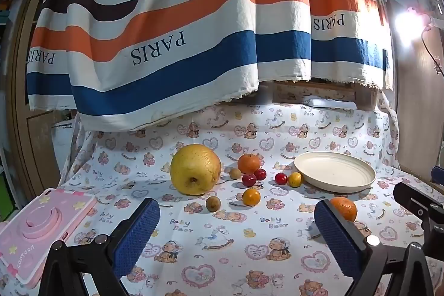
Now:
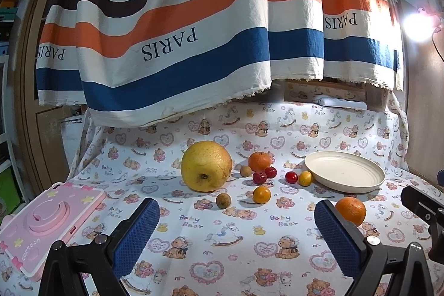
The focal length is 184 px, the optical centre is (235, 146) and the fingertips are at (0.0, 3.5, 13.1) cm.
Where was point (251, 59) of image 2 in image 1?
[239, 62]
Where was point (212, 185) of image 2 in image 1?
[201, 188]
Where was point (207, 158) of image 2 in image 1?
[196, 161]
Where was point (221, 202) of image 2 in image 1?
[211, 205]
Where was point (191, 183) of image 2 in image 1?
[180, 187]
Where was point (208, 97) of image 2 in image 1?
[197, 100]
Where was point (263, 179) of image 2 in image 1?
[253, 181]
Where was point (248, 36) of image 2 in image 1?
[235, 39]
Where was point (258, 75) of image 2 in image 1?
[246, 78]
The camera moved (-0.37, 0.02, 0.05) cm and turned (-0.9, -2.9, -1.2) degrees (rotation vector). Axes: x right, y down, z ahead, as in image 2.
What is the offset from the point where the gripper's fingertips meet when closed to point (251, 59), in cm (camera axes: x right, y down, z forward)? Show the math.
Match in image 1: (239, 62)
Lens distortion: small
Corrected for the turn = (239, 62) rotated by (0.9, 2.9, 1.2) degrees = (250, 58)
Shift in x = 250 - 251 = -1 px, too small to triangulate
Depth: about 28.5 cm
Right of the camera: about 2.7 cm
Down from the camera: about -14.7 cm
Offset = (right, down, depth) - fingertips = (2.7, -14.7, 28.5) - (0.0, 3.5, 13.1) = (2.7, -18.2, 15.4) cm
Between the fingers? no
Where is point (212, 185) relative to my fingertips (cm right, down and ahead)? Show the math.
Match in image 1: (201, 188)
Lens distortion: small
Corrected for the turn = (201, 188) rotated by (0.9, 2.9, 1.2) degrees = (210, 184)
Shift in x = 210 - 212 = -2 px, too small to triangulate
Depth: about 30.2 cm
Right of the camera: about -3.9 cm
Down from the camera: about 6.5 cm
Offset = (right, down, depth) - fingertips = (-3.9, 6.5, 30.2) - (0.0, 3.5, 13.1) = (-3.9, 3.0, 17.1) cm
Between the fingers? no
